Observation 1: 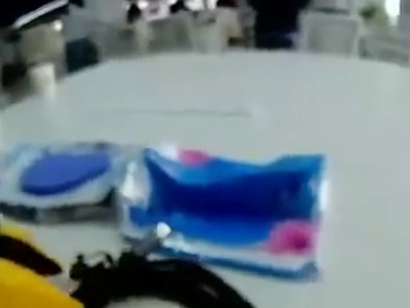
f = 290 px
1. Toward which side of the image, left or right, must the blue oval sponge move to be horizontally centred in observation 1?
right
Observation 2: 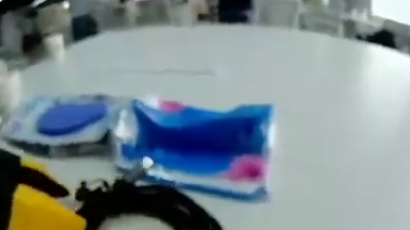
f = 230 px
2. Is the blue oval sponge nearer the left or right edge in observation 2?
left
